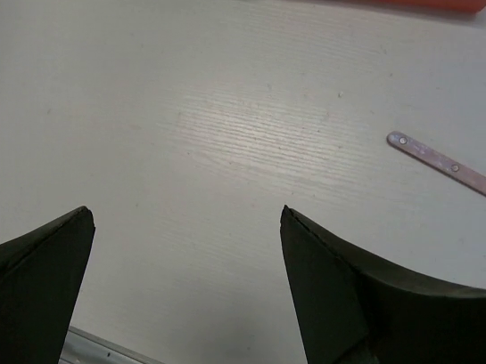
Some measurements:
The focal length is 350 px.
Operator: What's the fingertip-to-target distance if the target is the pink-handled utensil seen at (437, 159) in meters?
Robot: 0.26 metres
